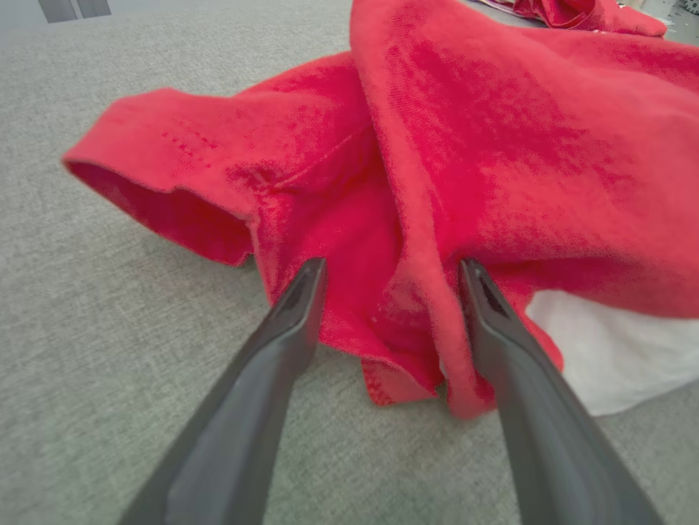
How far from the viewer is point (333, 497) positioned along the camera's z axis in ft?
0.297

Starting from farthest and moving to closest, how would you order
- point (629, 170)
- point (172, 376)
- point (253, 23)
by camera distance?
point (253, 23)
point (172, 376)
point (629, 170)

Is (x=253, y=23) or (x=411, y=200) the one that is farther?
(x=253, y=23)

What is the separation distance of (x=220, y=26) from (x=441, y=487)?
285 mm

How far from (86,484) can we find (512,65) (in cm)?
14.6

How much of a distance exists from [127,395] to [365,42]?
0.367ft

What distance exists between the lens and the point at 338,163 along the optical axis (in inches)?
3.93

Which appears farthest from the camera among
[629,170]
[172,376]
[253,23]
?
[253,23]

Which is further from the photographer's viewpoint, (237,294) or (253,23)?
(253,23)

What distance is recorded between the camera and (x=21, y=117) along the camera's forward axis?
0.519ft

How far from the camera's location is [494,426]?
4.10 inches

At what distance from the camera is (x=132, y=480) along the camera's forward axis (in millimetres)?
87

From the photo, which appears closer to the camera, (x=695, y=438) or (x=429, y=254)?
(x=429, y=254)

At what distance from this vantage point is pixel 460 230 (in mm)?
96

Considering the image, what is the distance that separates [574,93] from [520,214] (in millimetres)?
33

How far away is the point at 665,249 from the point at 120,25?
1.020 feet

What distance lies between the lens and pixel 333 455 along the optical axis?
0.095 metres

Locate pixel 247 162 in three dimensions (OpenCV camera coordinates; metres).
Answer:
(-0.025, -0.024, 0.088)

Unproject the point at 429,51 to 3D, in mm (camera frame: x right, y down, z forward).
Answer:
(22, -58, 93)

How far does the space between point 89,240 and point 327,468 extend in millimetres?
105

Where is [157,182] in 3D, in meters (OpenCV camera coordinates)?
(-0.044, -0.018, 0.084)

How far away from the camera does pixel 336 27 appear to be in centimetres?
25.6

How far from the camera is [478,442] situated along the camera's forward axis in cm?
10.2
